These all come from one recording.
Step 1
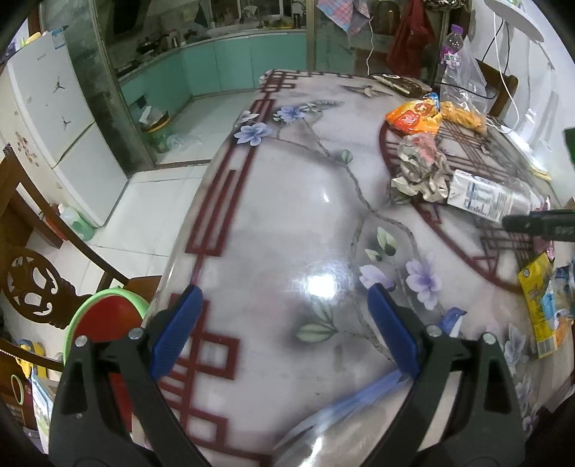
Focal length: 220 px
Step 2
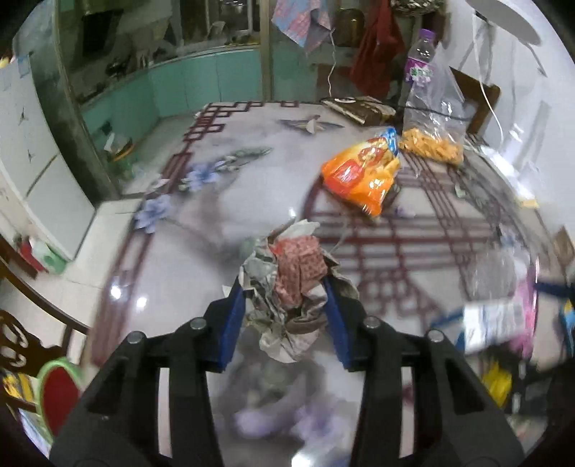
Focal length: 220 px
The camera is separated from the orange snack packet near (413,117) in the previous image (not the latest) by 0.295 m.
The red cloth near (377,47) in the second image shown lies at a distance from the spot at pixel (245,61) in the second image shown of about 1.747 m.
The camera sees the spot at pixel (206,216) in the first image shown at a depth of 0.234 m.
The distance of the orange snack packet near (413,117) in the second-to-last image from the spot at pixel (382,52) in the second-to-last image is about 0.838 m.
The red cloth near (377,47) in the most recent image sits 0.598 m from the camera.
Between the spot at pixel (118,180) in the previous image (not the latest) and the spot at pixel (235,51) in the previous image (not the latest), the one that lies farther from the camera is the spot at pixel (235,51) in the previous image (not the latest).
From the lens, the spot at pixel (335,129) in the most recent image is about 0.406 m away.
